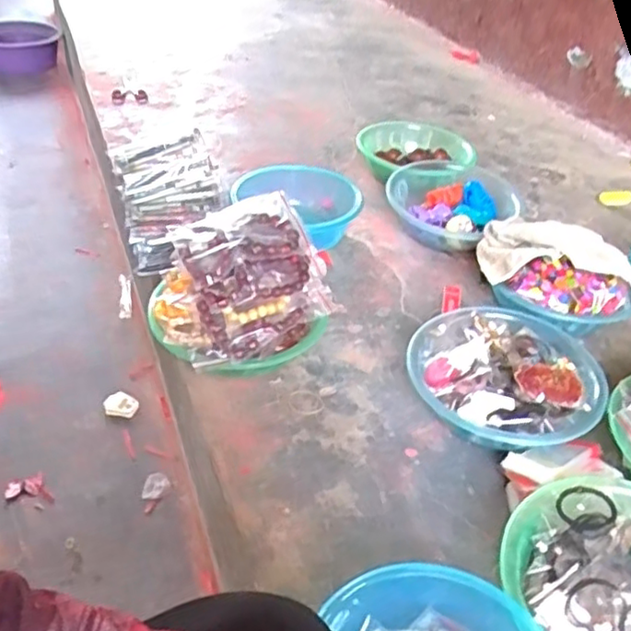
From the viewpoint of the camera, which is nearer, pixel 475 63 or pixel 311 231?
pixel 311 231

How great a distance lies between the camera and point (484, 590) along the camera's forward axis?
594 millimetres

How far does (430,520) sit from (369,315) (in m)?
0.350

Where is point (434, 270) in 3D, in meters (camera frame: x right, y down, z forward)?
(0.197, -0.075, 1.095)

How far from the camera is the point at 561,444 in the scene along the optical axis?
783 mm

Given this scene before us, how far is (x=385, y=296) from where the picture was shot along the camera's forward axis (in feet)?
3.371

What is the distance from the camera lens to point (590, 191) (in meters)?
1.363

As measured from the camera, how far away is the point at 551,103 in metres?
1.733

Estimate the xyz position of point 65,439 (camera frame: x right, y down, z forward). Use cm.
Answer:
(-38.4, 19.1, 101.1)

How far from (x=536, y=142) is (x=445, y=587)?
123.8 cm

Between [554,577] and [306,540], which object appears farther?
[306,540]

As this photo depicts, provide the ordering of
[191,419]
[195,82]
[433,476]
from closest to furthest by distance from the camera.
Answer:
[433,476] < [191,419] < [195,82]

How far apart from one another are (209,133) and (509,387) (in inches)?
35.75

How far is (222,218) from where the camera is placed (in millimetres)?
852

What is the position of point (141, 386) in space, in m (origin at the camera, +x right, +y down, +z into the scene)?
(-0.295, 0.120, 1.114)

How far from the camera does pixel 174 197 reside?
108.6 centimetres

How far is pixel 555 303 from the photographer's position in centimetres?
94.2

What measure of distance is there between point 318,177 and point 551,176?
55.5 cm

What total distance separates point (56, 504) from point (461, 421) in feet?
1.873

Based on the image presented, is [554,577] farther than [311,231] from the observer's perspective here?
No

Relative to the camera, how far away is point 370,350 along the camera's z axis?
3.072 ft

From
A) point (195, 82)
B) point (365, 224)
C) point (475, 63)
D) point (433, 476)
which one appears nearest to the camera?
point (433, 476)

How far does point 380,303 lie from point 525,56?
115.2 centimetres
